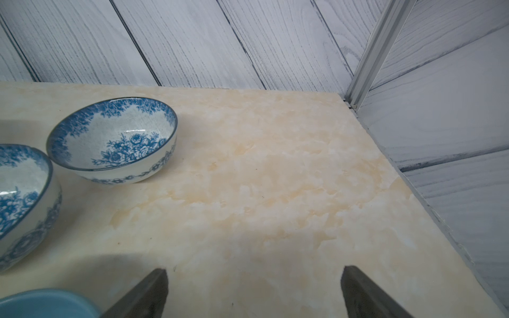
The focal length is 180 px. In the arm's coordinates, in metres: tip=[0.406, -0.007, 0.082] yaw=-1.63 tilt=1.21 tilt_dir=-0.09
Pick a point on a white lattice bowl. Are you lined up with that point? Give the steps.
White lattice bowl: pixel (114, 141)
Going straight down, the gripper lands at: (247, 294)
Gap right in the image ≈ -0.177 m
Gap up in the image ≈ 0.149 m
Image right, in the arm's axes = (cos(yaw), sin(yaw)) = (cos(-1.63), sin(-1.63)) = (-0.059, -0.998)
Image up, in the arm's axes = (-sin(yaw), cos(yaw)) = (0.998, -0.059)
Move = gap right * image right + gap up * image up = -0.177 * (-0.059, -0.998) + 0.149 * (0.998, -0.059) = (0.159, 0.168) m
Target = tip + move = (0.406, -0.007) + (0.159, 0.168) = (0.565, 0.161) m
Distance to move = sqrt(0.159^2 + 0.168^2) = 0.231 m
Lined up (within 0.02 m)? 0.231 >= 0.02, so no
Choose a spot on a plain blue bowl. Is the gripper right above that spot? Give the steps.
Plain blue bowl: pixel (41, 303)
Going straight down, the gripper lands at: (247, 294)
Gap right in the image ≈ -0.121 m
Gap up in the image ≈ -0.012 m
Image right, in the arm's axes = (cos(yaw), sin(yaw)) = (cos(-1.63), sin(-1.63)) = (-0.059, -0.998)
Image up, in the arm's axes = (-sin(yaw), cos(yaw)) = (0.998, -0.059)
Move = gap right * image right + gap up * image up = -0.121 * (-0.059, -0.998) + (-0.012) * (0.998, -0.059) = (-0.005, 0.121) m
Target = tip + move = (0.406, -0.007) + (-0.005, 0.121) = (0.401, 0.114) m
Distance to move = sqrt((-0.005)^2 + 0.121^2) = 0.121 m
Lined up (within 0.02 m)? 0.121 >= 0.02, so no
